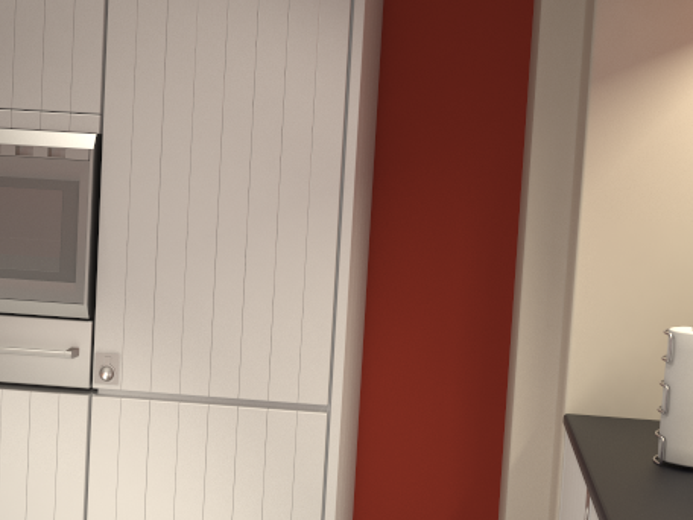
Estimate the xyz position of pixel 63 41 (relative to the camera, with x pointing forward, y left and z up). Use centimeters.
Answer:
(342, 72, 55)

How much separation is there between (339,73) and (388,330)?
3.44 feet

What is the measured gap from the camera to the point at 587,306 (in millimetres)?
3391

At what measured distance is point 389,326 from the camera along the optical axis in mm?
4145

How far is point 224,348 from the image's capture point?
11.3 feet

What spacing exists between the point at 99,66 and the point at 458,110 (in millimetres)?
1168

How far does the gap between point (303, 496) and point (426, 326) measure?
34.0 inches

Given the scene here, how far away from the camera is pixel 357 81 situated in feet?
11.1

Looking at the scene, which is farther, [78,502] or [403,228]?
[403,228]

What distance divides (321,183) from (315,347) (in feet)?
1.37

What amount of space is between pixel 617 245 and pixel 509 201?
0.75 m

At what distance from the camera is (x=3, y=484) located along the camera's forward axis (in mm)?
3526

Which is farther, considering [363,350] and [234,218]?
[363,350]

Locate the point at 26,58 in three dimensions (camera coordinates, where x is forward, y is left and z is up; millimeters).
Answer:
(3429, 814, 513)

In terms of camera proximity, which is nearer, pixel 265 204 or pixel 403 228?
pixel 265 204

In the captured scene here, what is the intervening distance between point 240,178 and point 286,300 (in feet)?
1.08

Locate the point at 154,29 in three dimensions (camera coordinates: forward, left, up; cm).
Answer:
(339, 48, 58)

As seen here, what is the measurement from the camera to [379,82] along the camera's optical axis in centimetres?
409

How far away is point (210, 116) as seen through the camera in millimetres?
3402

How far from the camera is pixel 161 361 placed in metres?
3.46

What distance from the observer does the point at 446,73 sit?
4.07m
